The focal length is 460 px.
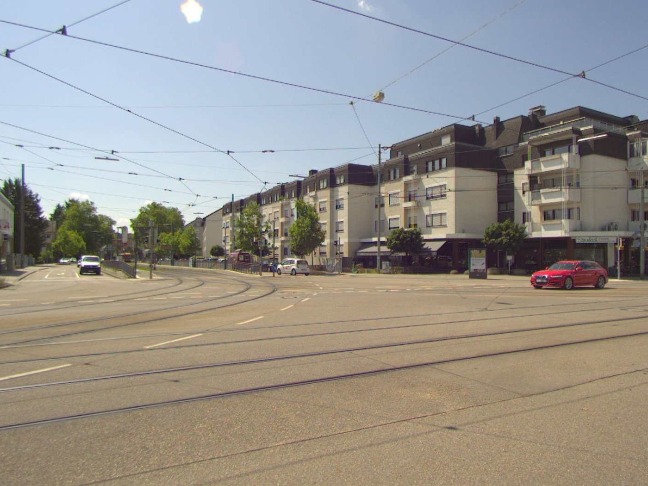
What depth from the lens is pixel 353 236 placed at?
183 ft

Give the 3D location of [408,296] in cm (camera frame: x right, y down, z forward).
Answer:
(301, 185, 1631)

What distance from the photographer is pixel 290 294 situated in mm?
17830

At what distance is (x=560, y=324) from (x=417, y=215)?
3947 centimetres

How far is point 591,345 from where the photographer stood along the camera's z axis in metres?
7.98

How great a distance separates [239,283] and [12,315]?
1457cm

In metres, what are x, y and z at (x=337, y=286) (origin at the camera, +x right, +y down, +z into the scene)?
(0.64, 2.08, 22.58)

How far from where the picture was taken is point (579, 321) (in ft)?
35.2

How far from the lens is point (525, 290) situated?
2038 centimetres

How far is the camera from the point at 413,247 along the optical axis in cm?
4429

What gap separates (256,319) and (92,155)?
2745cm

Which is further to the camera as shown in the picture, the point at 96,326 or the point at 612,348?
the point at 96,326

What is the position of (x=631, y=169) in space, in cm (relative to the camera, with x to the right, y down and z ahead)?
(2750, -630, 4105)

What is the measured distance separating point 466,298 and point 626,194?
34566 mm

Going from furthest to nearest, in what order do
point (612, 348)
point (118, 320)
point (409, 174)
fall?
1. point (409, 174)
2. point (118, 320)
3. point (612, 348)

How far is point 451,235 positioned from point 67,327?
39.7m

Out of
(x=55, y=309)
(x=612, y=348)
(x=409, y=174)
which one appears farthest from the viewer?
(x=409, y=174)

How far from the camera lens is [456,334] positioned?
29.0 ft

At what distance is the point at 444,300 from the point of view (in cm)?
1531

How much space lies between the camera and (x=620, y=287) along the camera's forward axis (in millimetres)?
22025

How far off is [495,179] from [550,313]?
127 ft

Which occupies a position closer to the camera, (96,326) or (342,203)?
(96,326)

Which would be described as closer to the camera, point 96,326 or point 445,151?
point 96,326
